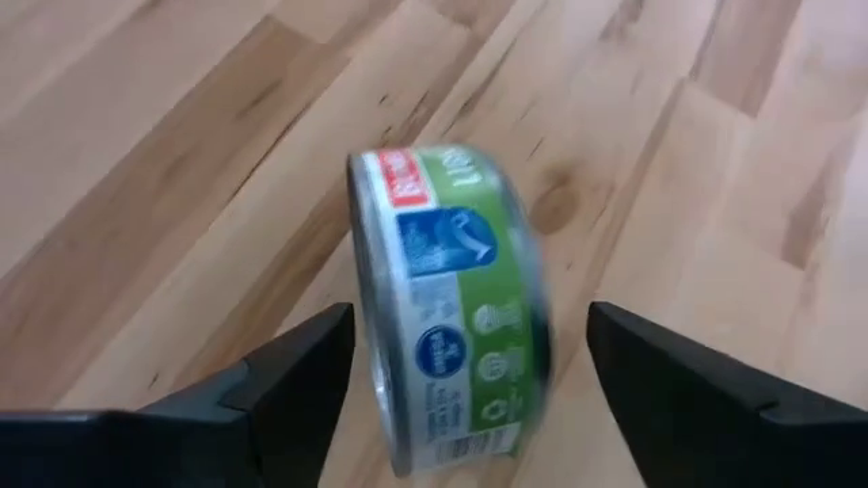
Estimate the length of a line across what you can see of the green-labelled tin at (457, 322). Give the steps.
Physical size: about 6.9 cm
Edge pixels: (433, 147), (476, 456)
Size in the image = sqrt((476 - 433)^2 + (456 - 147)^2) = 312 px
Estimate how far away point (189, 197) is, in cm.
16.5
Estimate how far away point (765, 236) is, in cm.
19.5
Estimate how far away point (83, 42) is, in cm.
17.8
